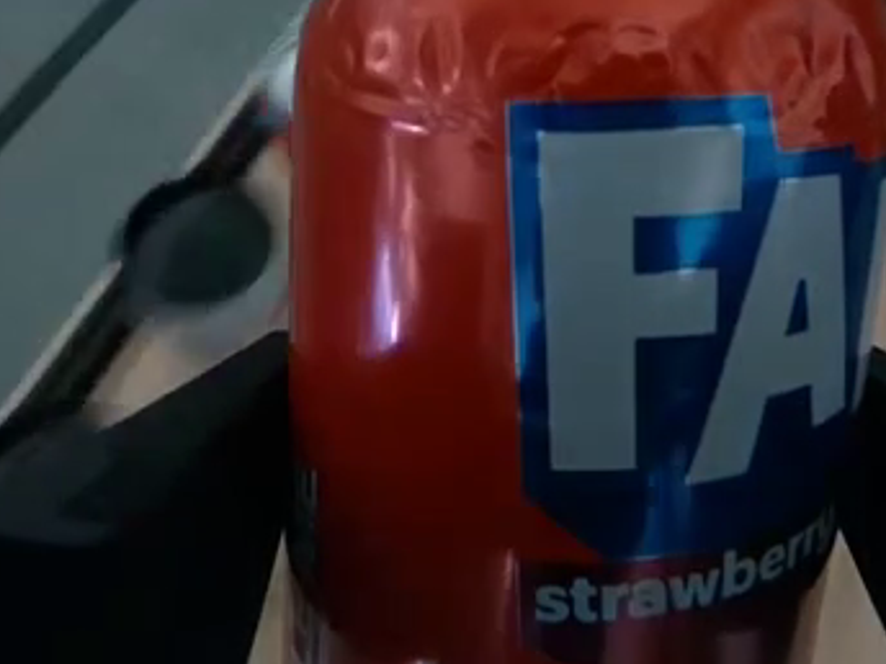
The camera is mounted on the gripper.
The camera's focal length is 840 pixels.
tool tip to the dented red can at <588, 256> (centimeters)	4.6
